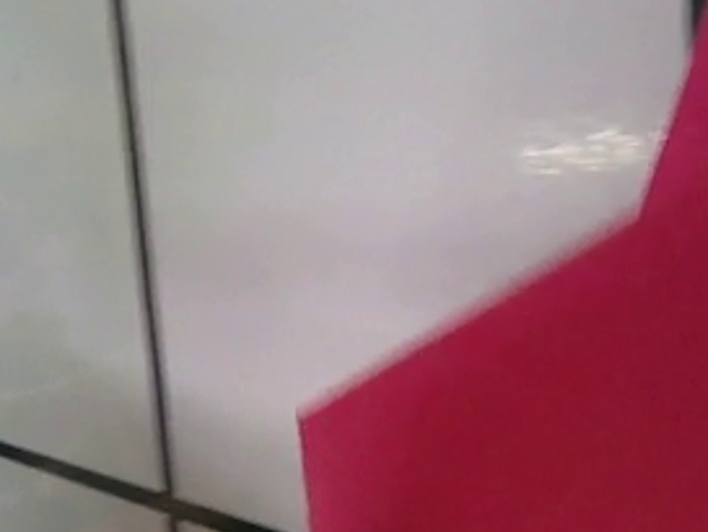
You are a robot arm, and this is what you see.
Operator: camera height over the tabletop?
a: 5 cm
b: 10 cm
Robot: b
